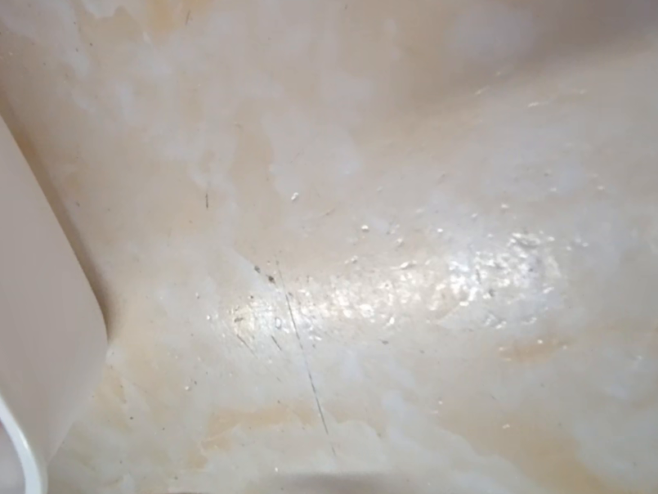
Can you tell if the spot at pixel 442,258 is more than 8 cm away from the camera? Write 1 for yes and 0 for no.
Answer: 1
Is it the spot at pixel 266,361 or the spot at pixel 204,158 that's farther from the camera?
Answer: The spot at pixel 266,361.
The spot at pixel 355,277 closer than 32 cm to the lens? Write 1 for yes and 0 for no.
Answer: 1
